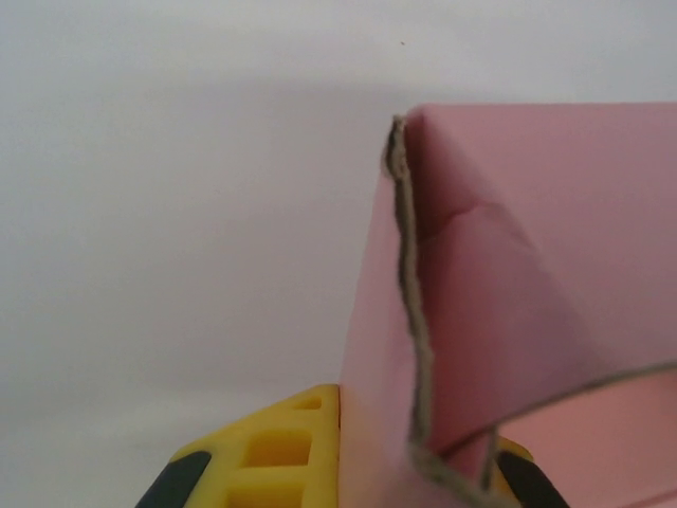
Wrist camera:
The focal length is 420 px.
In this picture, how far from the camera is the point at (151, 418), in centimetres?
Looks like 16.3 centimetres.
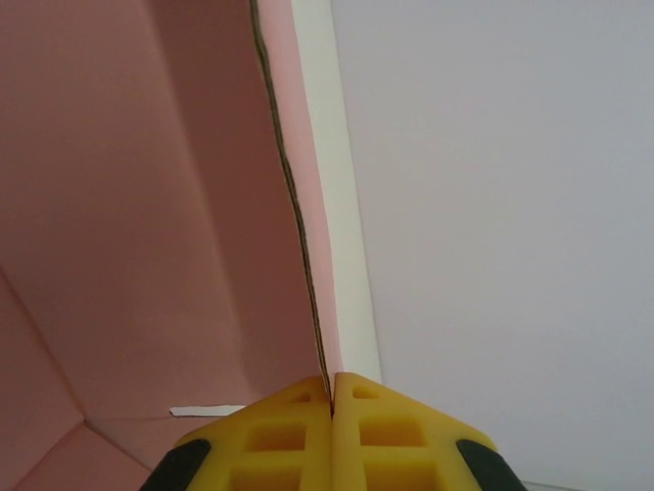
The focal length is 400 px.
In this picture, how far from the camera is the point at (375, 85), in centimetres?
Looks like 43.1 centimetres.
